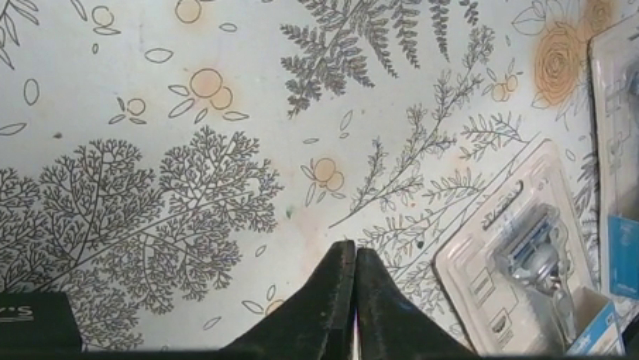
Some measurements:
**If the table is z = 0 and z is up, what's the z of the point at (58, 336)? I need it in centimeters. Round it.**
3

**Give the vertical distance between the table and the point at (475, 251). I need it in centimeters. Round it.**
0

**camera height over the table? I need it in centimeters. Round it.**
19

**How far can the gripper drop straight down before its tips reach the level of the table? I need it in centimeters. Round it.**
7

